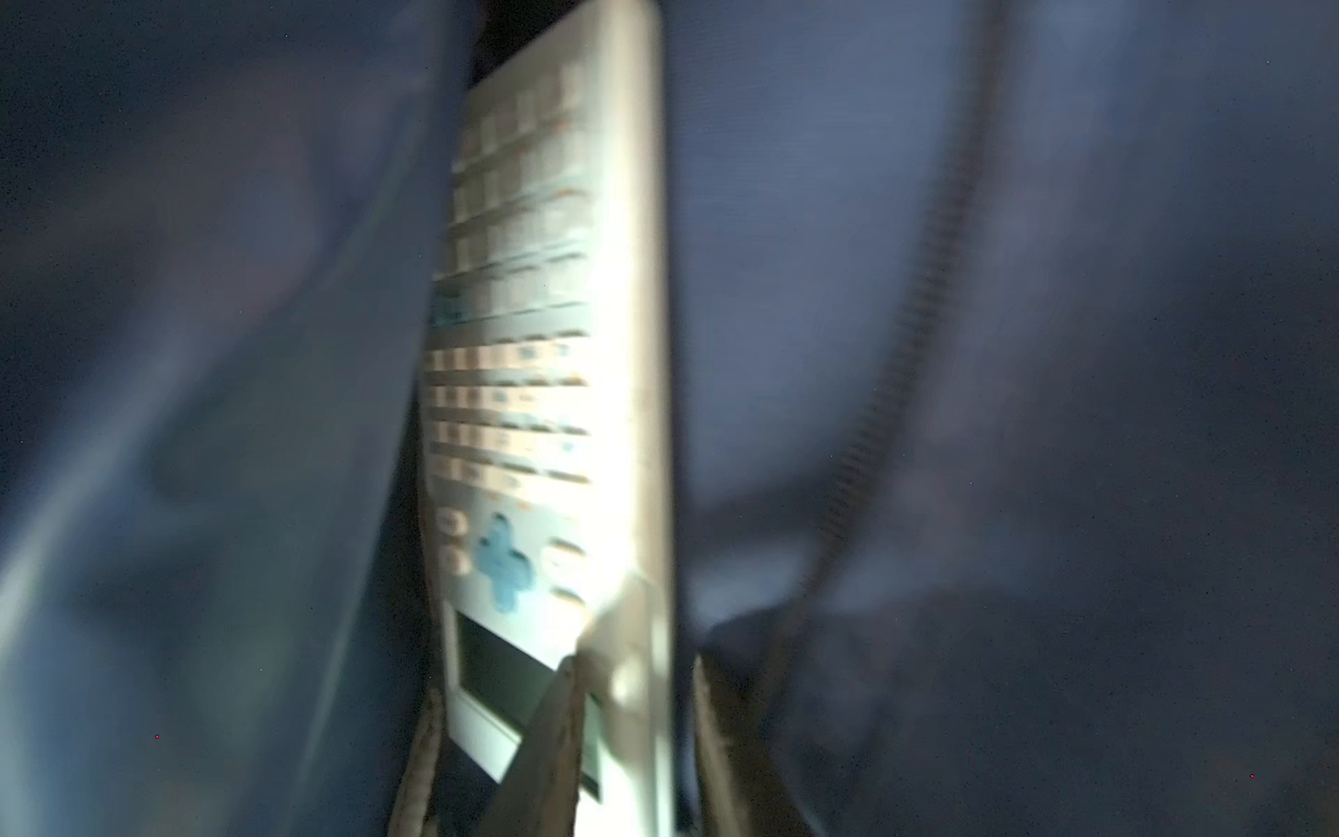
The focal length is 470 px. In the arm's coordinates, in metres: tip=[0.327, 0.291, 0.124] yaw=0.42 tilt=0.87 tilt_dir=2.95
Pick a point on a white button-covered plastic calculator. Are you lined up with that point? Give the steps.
White button-covered plastic calculator: pixel (551, 348)
Going straight down, the gripper lands at: (642, 671)
Gap right in the picture ≈ -0.021 m
Gap up in the picture ≈ 0.063 m
Picture right, in the arm's axes = (cos(yaw), sin(yaw)) = (cos(0.42), sin(0.42)) = (0.913, 0.408)
Picture up, in the arm's axes = (-sin(yaw), cos(yaw)) = (-0.408, 0.913)
Move = gap right × picture right + gap up × picture up = -0.021 × (0.913, 0.408) + 0.063 × (-0.408, 0.913) = (-0.045, 0.049) m
New position = tip + move = (0.327, 0.291) + (-0.045, 0.049) = (0.282, 0.340) m
Distance to move = √((-0.045)² + 0.049²) = 0.067 m
Lined up (within 0.02 m)? 0.067 ≥ 0.02, so no
